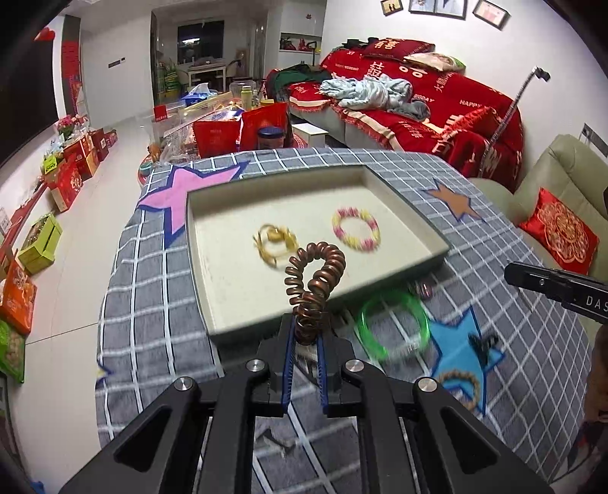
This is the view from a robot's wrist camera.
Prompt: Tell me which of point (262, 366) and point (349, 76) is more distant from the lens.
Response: point (349, 76)

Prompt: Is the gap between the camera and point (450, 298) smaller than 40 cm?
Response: yes

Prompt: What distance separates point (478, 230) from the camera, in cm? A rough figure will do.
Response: 35 cm

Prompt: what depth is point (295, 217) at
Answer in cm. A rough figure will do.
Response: 30 cm

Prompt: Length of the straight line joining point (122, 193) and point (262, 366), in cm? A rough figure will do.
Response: 185 cm

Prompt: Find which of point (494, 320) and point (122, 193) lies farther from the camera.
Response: point (122, 193)

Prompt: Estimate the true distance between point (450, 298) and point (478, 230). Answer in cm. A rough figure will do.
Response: 21 cm

